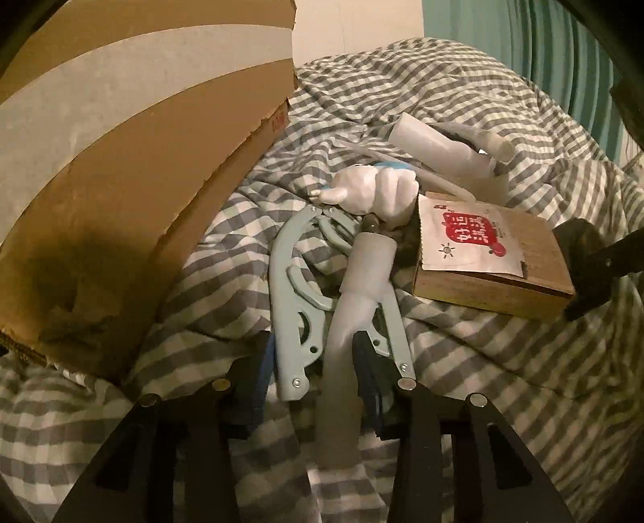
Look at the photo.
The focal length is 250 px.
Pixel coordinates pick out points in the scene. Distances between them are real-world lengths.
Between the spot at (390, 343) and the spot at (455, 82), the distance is 13.8 inches.
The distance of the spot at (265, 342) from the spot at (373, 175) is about 4.8 inches.
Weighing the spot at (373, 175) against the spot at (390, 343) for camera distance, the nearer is the spot at (390, 343).
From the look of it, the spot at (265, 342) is 4.0 inches from the camera.
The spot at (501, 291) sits 4.0 inches from the camera.
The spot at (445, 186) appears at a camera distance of 5.6 inches.
